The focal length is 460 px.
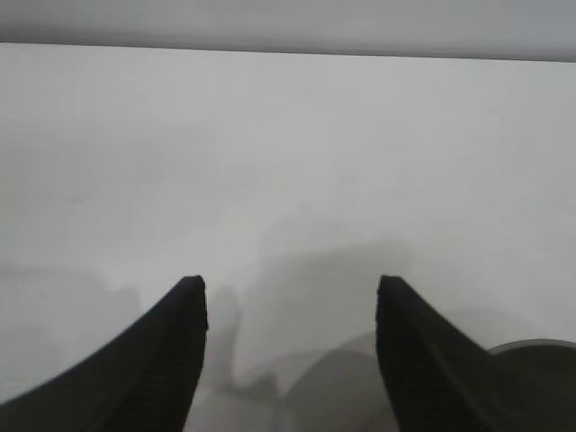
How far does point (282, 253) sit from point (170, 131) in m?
0.10

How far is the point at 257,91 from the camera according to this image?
30.5cm

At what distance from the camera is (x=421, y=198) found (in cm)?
33.0

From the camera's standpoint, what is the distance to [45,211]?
0.763 feet

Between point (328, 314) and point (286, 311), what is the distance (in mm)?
26

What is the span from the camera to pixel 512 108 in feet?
1.32

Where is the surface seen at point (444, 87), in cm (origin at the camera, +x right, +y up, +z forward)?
(12.1, 9.4, 37.6)

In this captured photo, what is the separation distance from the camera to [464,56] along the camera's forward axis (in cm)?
41.7

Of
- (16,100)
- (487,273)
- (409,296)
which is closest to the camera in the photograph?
(409,296)

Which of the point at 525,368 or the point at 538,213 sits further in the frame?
the point at 538,213

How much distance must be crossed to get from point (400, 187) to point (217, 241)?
0.14 metres

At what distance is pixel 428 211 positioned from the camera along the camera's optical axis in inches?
12.92

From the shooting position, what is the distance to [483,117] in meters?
0.38

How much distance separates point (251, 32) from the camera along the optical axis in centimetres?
30.3

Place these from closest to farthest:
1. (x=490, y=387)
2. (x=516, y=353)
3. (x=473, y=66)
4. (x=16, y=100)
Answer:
(x=490, y=387)
(x=516, y=353)
(x=16, y=100)
(x=473, y=66)

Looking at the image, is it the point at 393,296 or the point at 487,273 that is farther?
the point at 487,273

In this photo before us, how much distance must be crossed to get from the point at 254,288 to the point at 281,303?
18 mm

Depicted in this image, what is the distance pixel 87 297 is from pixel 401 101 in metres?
0.25

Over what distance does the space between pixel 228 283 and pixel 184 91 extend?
119mm

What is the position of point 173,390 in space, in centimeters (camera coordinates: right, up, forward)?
(-2.4, -3.7, 9.2)

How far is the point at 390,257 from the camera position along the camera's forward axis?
30.3cm

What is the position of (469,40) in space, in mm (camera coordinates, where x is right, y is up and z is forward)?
(145, 136, 386)

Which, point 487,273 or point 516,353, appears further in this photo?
point 487,273
